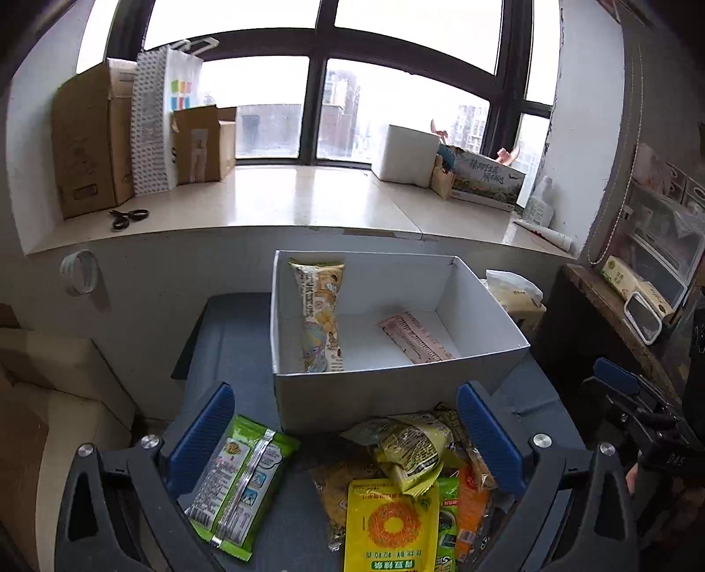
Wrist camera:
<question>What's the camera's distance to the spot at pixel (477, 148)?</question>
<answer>89.4cm</answer>
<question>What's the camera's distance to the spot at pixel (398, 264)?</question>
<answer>40.5cm</answer>
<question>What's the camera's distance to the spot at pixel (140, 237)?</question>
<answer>35.2cm</answer>
